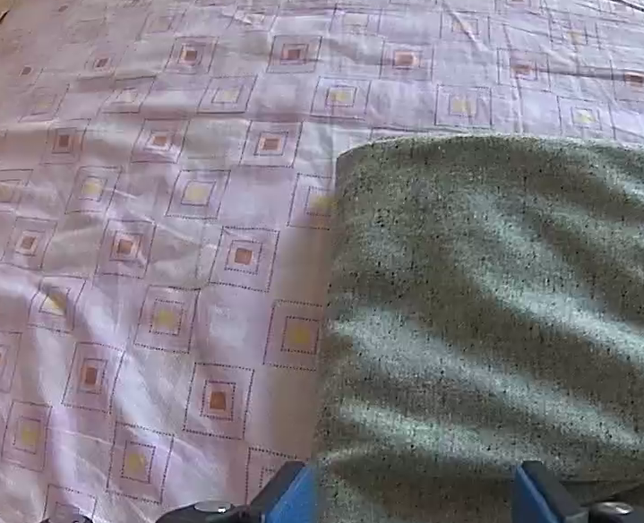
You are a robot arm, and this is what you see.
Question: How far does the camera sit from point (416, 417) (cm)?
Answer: 30.0cm

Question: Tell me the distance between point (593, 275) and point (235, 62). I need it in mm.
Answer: 311mm

